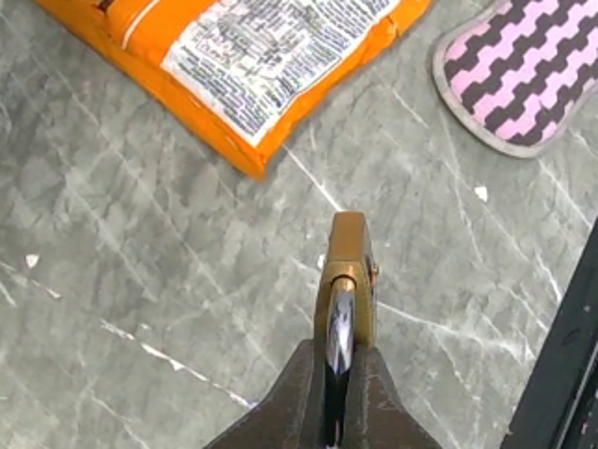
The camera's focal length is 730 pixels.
- distance from camera to the brass lock located at 344,288: 6 inches
- lens-to-pixel 340,227 distance: 6 inches
- closer to viewer pixel 23,262 vs pixel 498,75: pixel 23,262
- pixel 307,6 depth estimate: 16 inches
